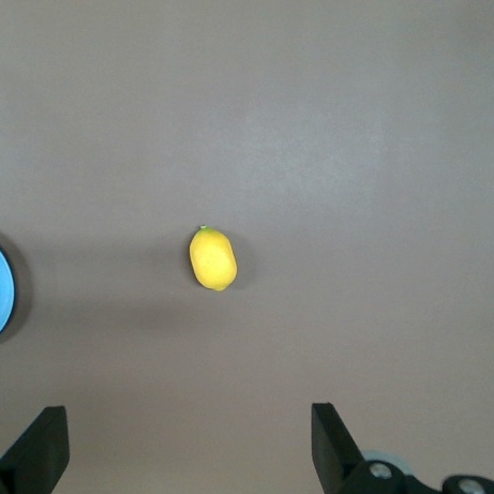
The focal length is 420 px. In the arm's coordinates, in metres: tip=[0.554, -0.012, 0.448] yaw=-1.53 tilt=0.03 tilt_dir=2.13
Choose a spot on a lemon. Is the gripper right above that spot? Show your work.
Lemon: pixel (211, 254)
Where the gripper would land: (215, 264)
Offset right in the picture ≈ -0.005 m
Offset up in the picture ≈ 0.014 m
Picture right, in the arm's axes = (cos(yaw), sin(yaw)) = (cos(-1.53), sin(-1.53)) = (0.041, -0.999)
Picture up, in the arm's axes = (-sin(yaw), cos(yaw)) = (0.999, 0.041)
Move = offset right · picture right + offset up · picture up = -0.005 · (0.041, -0.999) + 0.014 · (0.999, 0.041) = (0.014, 0.006) m
New position = tip + move = (0.554, -0.012) + (0.014, 0.006) = (0.568, -0.006) m
Distance to move = √(0.014² + 0.006²) = 0.015 m
Lined up (within 0.02 m)? 0.015 < 0.02, so yes
